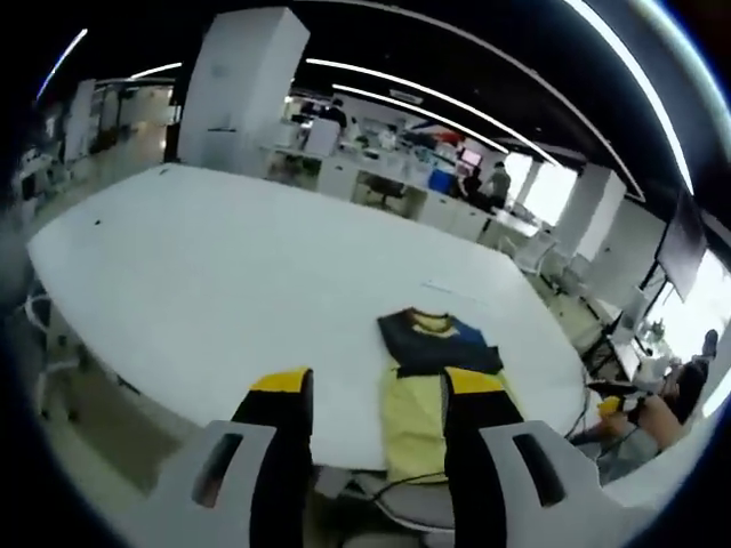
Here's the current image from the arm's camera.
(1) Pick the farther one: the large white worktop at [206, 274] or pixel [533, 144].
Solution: pixel [533, 144]
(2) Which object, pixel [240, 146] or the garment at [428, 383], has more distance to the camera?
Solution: pixel [240, 146]
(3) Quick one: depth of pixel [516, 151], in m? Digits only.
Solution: 6.13
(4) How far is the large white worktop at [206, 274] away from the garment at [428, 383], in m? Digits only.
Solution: 0.57
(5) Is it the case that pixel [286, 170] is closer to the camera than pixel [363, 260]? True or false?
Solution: False
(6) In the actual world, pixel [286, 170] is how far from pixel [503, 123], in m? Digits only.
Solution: 5.00
